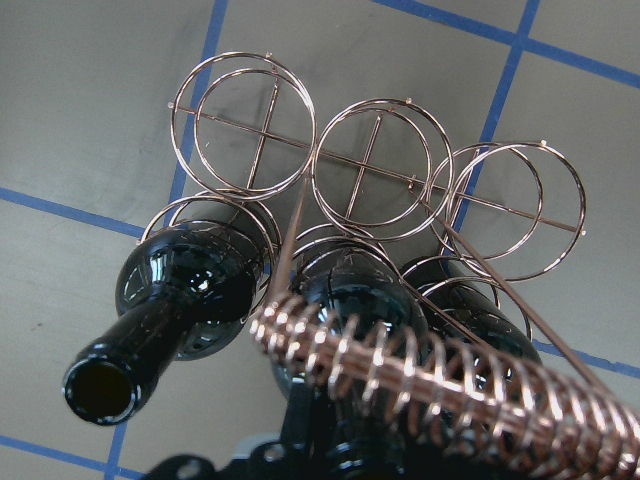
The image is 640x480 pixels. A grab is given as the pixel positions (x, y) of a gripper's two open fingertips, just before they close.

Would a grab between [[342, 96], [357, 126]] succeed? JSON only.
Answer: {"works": true}

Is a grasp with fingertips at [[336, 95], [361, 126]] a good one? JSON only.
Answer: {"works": true}

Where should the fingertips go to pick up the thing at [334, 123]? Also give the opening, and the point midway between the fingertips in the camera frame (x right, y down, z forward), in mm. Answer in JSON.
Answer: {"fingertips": [[337, 94], [355, 131]], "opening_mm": 33, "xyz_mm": [17, -101, 376]}

